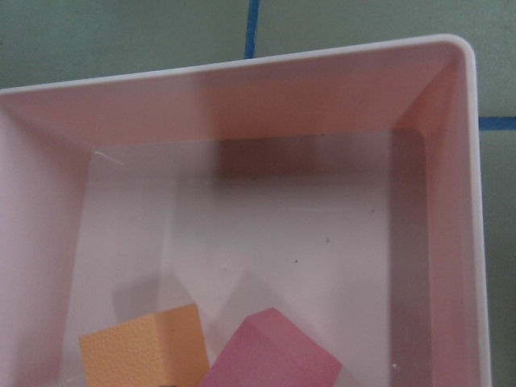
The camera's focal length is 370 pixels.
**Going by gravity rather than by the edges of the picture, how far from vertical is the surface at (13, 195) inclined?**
6 degrees.

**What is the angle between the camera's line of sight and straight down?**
21 degrees.

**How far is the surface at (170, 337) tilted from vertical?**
2 degrees.

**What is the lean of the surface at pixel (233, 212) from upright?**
90 degrees.

